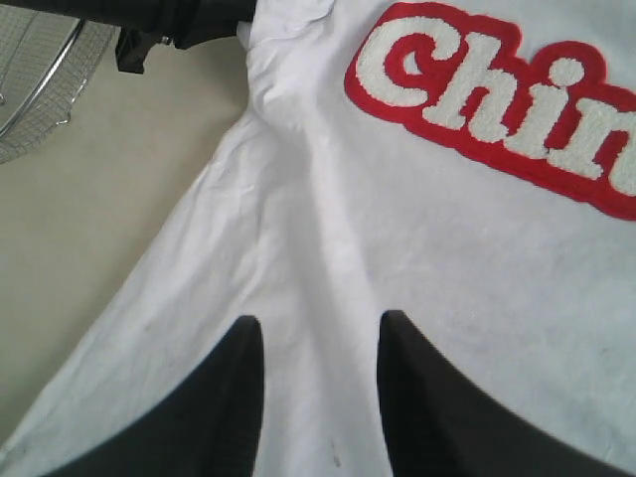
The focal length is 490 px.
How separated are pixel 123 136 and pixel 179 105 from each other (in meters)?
0.056

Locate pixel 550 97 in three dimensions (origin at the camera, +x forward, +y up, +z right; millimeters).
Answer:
(282, 67, 134)

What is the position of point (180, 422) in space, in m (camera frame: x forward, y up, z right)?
(0.073, -0.031, -0.020)

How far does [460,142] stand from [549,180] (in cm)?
5.3

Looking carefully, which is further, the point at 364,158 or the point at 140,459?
the point at 364,158

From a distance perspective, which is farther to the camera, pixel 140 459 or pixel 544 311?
pixel 544 311

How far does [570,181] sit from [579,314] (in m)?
0.070

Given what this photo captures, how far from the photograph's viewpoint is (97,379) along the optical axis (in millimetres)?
330

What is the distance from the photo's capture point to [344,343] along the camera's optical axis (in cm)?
28.0

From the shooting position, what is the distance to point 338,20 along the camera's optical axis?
35.9 cm

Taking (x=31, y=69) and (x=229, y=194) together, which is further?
(x=31, y=69)

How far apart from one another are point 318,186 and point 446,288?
0.104 metres

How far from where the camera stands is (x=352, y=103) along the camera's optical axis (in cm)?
32.9

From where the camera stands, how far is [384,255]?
0.289 metres

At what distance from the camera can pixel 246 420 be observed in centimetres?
9.5

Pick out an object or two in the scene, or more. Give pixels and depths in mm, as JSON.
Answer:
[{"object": "basket", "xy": [40, 80], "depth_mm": 412}, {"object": "white cloth", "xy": [328, 249], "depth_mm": 302}]

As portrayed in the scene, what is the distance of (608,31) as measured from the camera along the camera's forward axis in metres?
0.282

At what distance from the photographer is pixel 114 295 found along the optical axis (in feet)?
1.158
